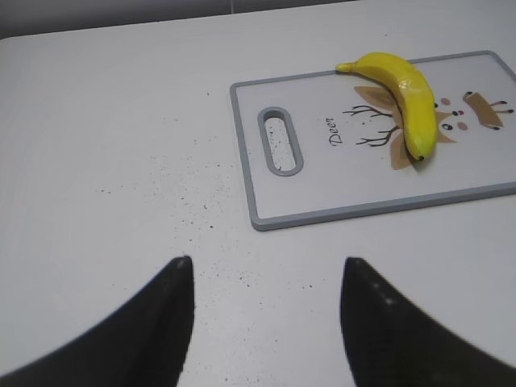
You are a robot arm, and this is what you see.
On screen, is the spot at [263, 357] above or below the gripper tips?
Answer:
below
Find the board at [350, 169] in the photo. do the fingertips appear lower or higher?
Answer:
lower
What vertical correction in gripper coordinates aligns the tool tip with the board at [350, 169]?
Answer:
0.067 meters down
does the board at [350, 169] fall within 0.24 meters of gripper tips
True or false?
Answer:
false
